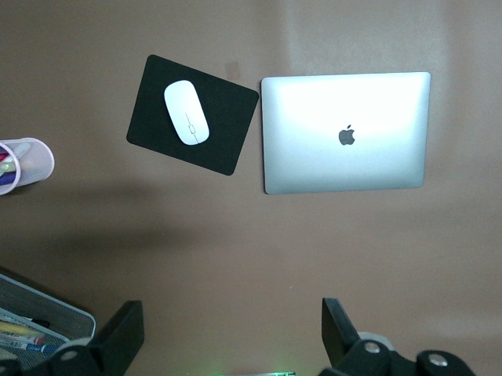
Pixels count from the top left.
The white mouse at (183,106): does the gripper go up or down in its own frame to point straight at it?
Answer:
up
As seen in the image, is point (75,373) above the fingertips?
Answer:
no
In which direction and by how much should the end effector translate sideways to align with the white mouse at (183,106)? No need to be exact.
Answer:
4 in to the left
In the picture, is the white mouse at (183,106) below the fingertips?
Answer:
no
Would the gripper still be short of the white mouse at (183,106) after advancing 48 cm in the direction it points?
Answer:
no
